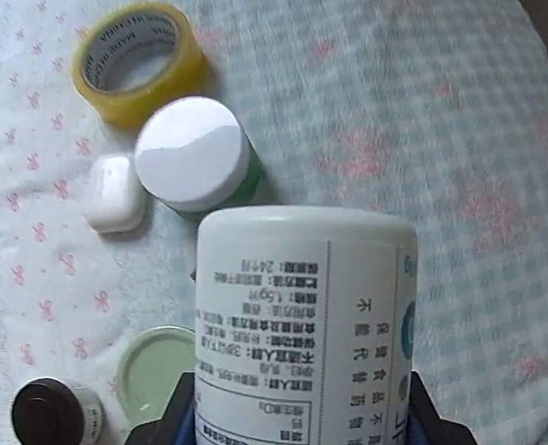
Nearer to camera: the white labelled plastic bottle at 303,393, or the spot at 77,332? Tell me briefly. the white labelled plastic bottle at 303,393
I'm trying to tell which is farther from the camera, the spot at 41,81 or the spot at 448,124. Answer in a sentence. It would be the spot at 41,81.
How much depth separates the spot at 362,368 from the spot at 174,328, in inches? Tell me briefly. Something like 6.8in.
